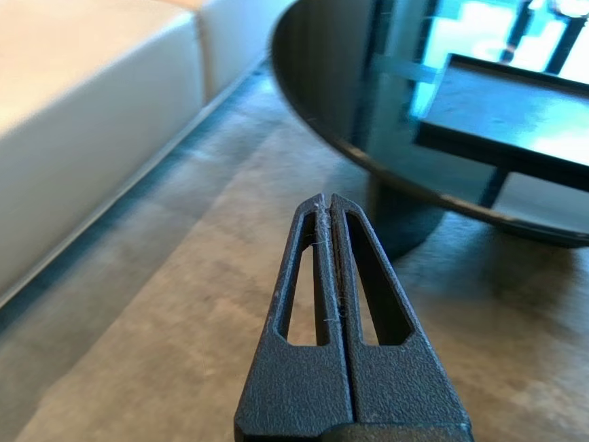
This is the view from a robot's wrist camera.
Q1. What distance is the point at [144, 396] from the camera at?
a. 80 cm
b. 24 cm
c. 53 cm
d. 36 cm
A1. a

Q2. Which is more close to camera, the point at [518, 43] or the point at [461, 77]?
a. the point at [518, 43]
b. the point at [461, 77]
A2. b

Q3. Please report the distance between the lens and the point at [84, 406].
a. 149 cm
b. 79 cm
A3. b

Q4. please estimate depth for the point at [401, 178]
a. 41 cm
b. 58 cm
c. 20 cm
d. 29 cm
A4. b

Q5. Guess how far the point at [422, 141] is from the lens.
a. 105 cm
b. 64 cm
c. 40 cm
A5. b

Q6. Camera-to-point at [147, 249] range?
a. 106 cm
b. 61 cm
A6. a

